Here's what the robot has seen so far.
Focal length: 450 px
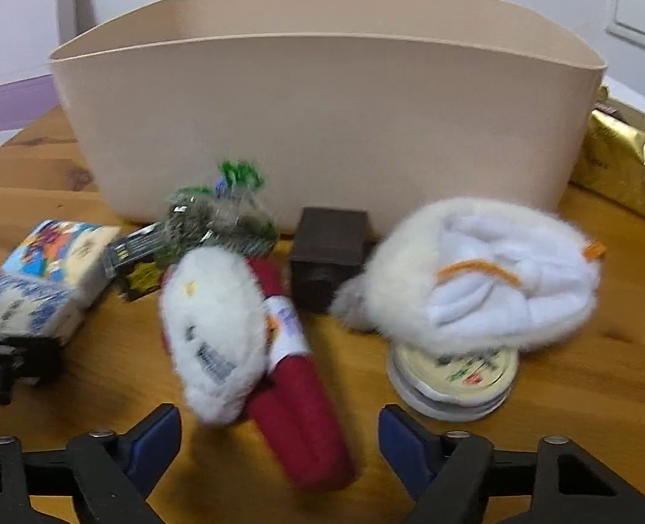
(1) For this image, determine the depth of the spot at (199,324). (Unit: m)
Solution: 0.151
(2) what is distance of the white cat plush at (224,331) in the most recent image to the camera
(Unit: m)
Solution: 0.150
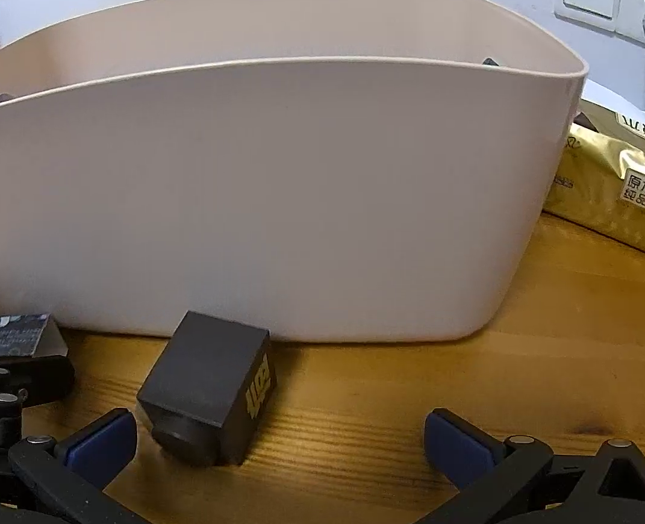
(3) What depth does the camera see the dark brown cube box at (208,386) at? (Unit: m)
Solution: 0.134
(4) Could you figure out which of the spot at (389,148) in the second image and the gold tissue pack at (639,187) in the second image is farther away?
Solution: gold tissue pack at (639,187) in the second image
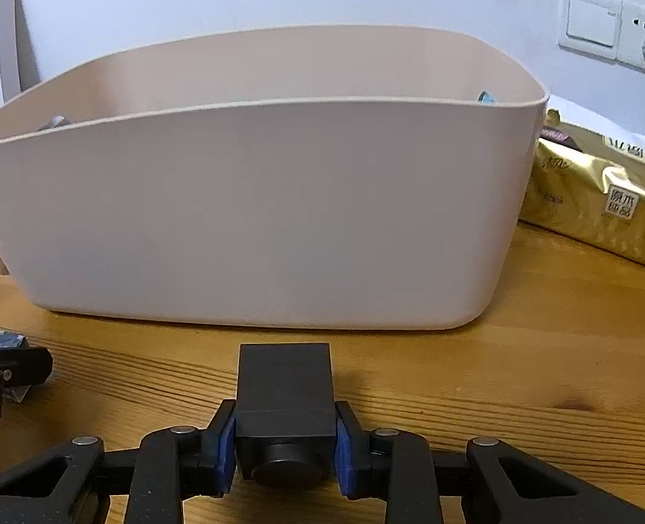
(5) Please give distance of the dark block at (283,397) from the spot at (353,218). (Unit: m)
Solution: 0.071
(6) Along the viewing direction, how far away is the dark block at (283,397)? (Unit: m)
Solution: 0.127
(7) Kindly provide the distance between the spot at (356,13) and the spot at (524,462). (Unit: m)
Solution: 0.559
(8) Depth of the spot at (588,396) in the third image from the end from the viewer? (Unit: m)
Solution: 0.175
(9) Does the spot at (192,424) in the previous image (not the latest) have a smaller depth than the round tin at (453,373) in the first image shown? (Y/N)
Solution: Y.
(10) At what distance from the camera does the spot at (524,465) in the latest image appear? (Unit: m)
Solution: 0.078
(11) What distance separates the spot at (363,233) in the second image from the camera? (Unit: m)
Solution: 0.133
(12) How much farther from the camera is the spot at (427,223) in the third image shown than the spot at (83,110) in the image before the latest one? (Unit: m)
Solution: 0.065
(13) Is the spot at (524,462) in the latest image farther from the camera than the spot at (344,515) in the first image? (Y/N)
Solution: N.
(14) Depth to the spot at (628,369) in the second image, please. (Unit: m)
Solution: 0.172
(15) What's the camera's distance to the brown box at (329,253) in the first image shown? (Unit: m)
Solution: 0.196
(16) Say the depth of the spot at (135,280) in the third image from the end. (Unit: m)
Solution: 0.216
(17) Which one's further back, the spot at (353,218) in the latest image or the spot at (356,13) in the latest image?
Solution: spot at (356,13) in the latest image
